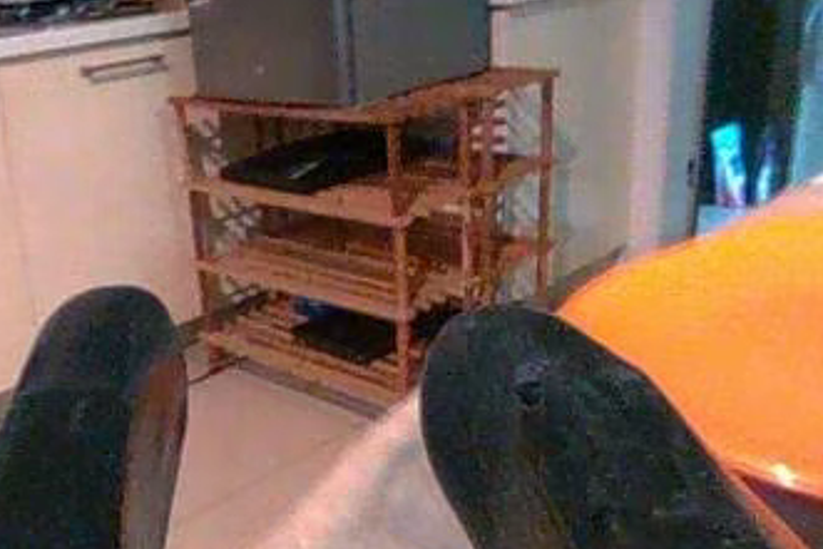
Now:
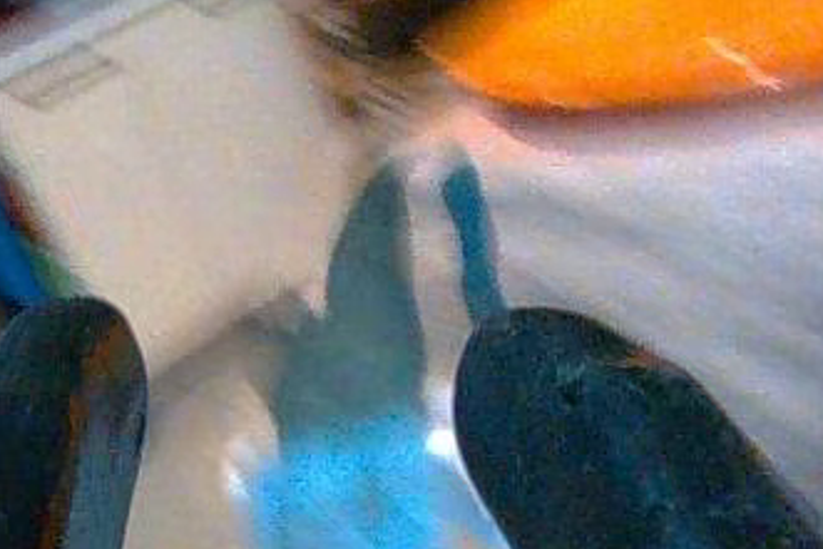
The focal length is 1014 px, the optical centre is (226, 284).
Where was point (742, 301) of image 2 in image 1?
out of view
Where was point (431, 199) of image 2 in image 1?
hidden
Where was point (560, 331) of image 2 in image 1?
on the gripper
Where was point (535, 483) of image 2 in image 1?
on the gripper
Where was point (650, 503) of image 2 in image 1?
on the gripper
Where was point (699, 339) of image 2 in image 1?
out of view
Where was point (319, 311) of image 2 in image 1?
moved
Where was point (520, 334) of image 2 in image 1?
on the gripper
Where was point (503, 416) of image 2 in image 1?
on the gripper
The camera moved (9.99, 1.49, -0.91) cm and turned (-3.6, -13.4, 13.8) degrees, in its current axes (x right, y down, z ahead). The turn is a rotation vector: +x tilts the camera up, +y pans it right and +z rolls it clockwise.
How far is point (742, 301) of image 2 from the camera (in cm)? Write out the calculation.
In image 1: out of view, so can't triangulate
Depth ≈ 22.8 cm
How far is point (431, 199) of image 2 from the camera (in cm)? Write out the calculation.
In image 1: hidden, so can't triangulate
Depth ≈ 31.6 cm
